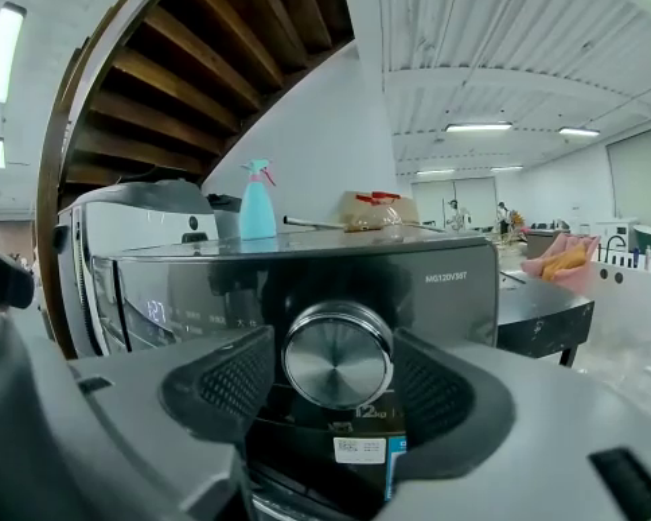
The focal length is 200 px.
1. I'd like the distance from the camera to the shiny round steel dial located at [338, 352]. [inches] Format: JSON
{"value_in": 3.6}
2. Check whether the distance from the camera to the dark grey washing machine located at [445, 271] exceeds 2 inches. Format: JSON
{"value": true}
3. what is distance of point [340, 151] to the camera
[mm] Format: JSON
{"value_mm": 1516}
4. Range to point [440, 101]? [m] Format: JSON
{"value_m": 2.240}
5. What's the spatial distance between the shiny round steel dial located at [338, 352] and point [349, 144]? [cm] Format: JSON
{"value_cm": 174.7}
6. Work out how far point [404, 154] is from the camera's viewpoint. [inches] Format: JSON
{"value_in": 164.4}
